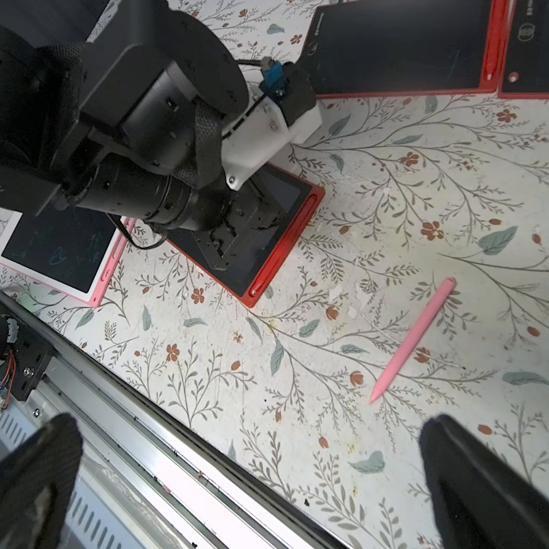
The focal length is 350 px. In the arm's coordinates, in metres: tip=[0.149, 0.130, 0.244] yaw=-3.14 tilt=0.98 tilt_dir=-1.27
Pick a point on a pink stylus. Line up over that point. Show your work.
Pink stylus: at (447, 287)
Where the gripper would land: (372, 425)
Offset right in the image ≈ 0.075 m
Offset up in the image ≈ 0.099 m
Image right, in the arm's axes = (cos(yaw), sin(yaw)) = (cos(-3.14), sin(-3.14)) = (-1.000, -0.002)
Image up, in the arm's axes = (-sin(yaw), cos(yaw)) = (0.002, -1.000)
Move = offset right × image right + offset up × image up = 0.075 × (-1.000, -0.002) + 0.099 × (0.002, -1.000) = (-0.075, -0.099) m
Goal = tip + move = (0.149, 0.130) + (-0.075, -0.099) = (0.074, 0.031) m
Distance to move = √((-0.075)² + (-0.099)²) = 0.124 m
Lined up before moving (within 0.02 m)? 0.124 ≥ 0.02, so no
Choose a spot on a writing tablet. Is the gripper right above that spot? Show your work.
Writing tablet: at (413, 42)
Where the gripper would land: (372, 425)
Offset right in the image ≈ 0.095 m
Offset up in the image ≈ 0.358 m
Image right, in the arm's axes = (cos(yaw), sin(yaw)) = (cos(-3.14), sin(-3.14)) = (-1.000, -0.002)
Image up, in the arm's axes = (-sin(yaw), cos(yaw)) = (0.002, -1.000)
Move = offset right × image right + offset up × image up = 0.095 × (-1.000, -0.002) + 0.358 × (0.002, -1.000) = (-0.094, -0.358) m
Goal = tip + move = (0.149, 0.130) + (-0.094, -0.358) = (0.055, -0.228) m
Distance to move = √((-0.094)² + (-0.358)²) = 0.370 m
Lined up (within 0.02 m)? 0.370 ≥ 0.02, so no
